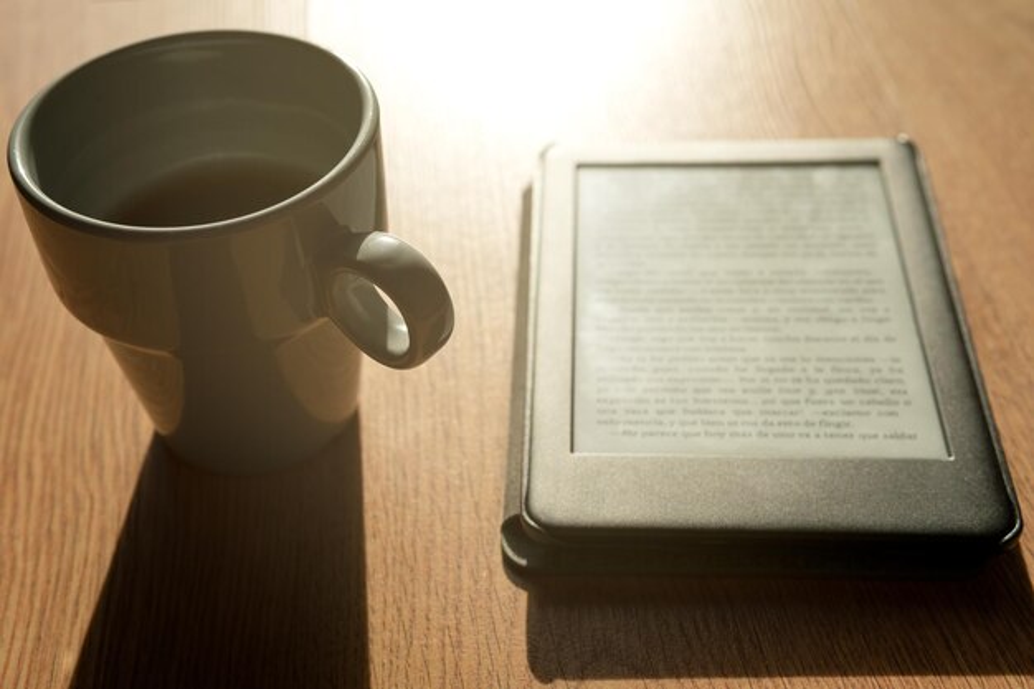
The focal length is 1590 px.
> gripper aperture needed for the e-reader case? Use a full sentence.
Width-wise, the e-reader case comes in at 12.0cm.
> gripper aperture needed for the e-reader screen? Use a full sentence.
Width-wise, the e-reader screen comes in at 9.9cm.
